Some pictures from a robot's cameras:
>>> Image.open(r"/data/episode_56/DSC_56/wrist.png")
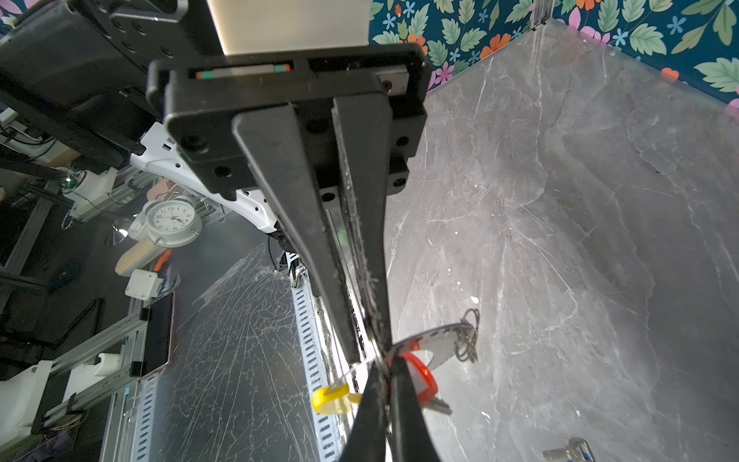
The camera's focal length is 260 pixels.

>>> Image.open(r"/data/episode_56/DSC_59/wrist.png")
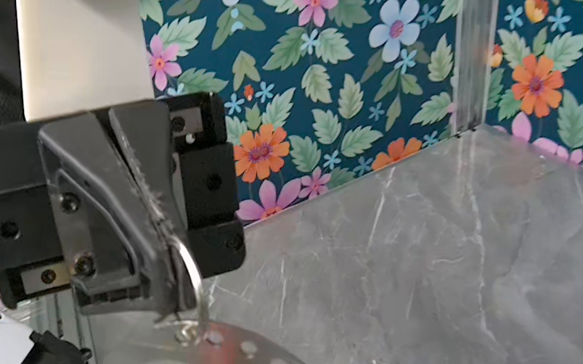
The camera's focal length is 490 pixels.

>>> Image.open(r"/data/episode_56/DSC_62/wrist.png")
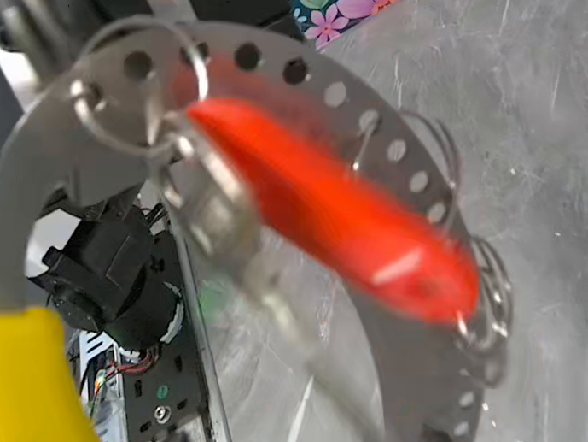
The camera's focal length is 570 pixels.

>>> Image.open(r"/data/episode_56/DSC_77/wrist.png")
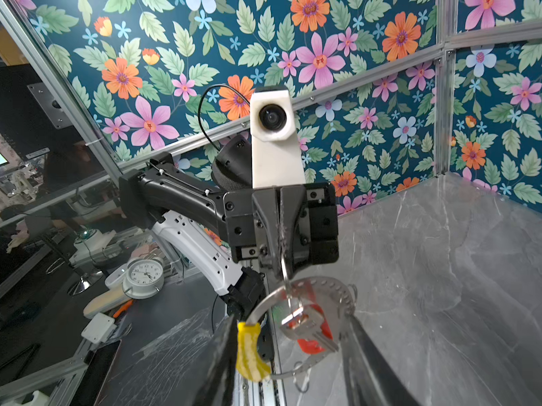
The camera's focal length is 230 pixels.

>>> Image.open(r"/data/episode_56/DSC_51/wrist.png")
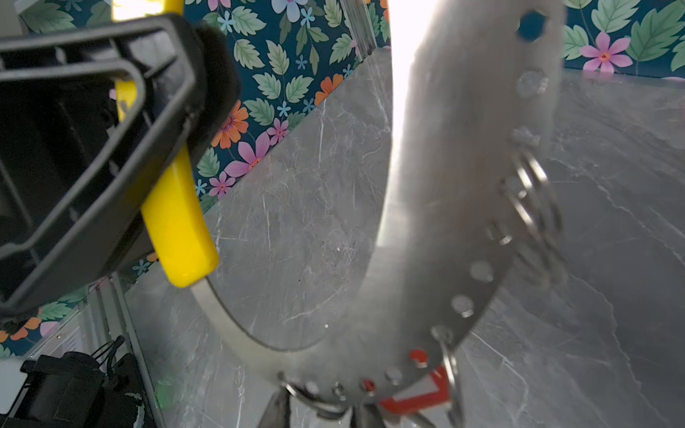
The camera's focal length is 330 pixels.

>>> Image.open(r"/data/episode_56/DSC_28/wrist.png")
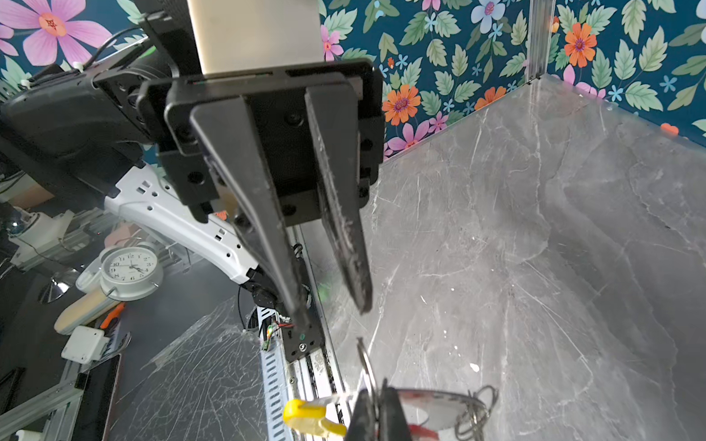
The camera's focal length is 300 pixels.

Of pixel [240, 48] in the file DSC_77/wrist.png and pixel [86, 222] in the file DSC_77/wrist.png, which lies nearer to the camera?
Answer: pixel [240, 48] in the file DSC_77/wrist.png
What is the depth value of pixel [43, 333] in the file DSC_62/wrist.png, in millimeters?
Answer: 90 millimetres
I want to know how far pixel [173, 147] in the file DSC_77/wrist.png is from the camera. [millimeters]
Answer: 671 millimetres
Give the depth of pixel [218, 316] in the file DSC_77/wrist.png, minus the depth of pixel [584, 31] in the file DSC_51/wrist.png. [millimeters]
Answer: 132 millimetres
